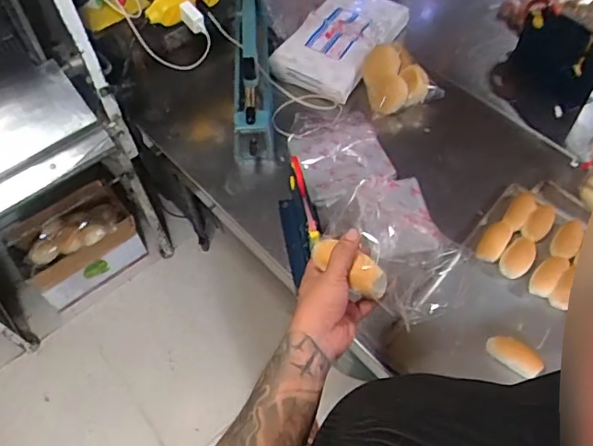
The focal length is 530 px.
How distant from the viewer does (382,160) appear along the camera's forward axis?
3.327 ft

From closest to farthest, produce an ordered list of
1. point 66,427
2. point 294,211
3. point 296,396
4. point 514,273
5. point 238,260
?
point 296,396
point 514,273
point 294,211
point 66,427
point 238,260

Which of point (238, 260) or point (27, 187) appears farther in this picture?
point (238, 260)

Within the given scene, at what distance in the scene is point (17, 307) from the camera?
1.599 m

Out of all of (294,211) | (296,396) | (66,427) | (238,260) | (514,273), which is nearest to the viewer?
(296,396)

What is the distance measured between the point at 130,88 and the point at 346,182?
1.496 ft

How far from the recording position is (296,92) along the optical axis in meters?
1.148

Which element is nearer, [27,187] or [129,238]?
[27,187]

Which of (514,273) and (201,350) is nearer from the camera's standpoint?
(514,273)

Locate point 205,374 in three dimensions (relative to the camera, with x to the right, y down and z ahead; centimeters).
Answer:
(-26.6, 44.5, 154.4)

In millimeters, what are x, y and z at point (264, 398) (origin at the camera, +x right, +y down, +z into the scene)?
(-29, 160, 479)

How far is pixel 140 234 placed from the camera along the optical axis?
1610 mm

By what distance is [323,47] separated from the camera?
115.4 centimetres

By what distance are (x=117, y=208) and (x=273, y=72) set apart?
0.684m

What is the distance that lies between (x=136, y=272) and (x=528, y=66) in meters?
1.253

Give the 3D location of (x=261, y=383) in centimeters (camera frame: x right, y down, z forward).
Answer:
(-3.3, 15.0, 49.1)

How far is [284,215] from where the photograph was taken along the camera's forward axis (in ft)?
3.206

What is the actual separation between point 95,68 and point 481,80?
77.1 centimetres

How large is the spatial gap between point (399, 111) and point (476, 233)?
1.030ft

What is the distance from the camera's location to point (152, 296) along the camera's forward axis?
5.396 ft

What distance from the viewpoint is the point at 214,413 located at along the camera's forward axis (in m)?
1.481

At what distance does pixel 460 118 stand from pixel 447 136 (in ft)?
0.146

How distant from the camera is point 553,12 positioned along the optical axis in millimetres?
1079
